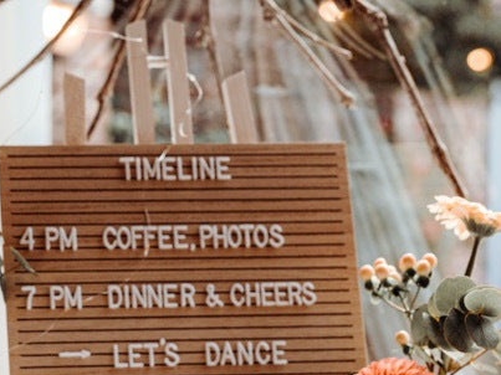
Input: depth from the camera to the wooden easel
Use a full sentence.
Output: Measured from the camera, the wooden easel is 1.38 meters away.
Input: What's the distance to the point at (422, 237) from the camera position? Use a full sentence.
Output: The point at (422, 237) lies at roughly 1.70 meters from the camera.
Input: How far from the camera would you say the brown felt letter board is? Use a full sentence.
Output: From the lens, the brown felt letter board is about 1.33 meters away.
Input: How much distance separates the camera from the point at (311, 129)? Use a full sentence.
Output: The camera sees the point at (311, 129) at a depth of 1.70 meters.
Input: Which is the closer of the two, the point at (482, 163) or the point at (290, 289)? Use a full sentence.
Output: Comparing how far the point at (482, 163) and the point at (290, 289) are from the camera, the nearer is the point at (290, 289).
